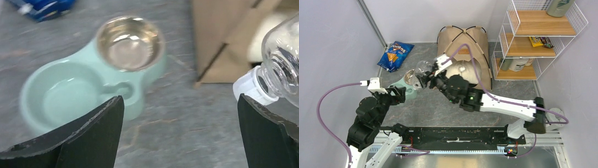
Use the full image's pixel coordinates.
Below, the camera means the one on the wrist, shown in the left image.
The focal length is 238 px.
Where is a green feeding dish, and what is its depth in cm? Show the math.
Position in the image: (35, 83)
Opposite edges: (32, 131), (164, 39)
Apparent size = sqrt((164 - 32)^2 + (131 - 39)^2) = 161 px
Real size: about 28.2 cm
Depth = focal length * real size / apparent size = 238 * 28.2 / 161 = 41.7 cm
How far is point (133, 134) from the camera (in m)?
0.440
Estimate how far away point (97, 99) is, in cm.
43.6
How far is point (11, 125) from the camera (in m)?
0.400
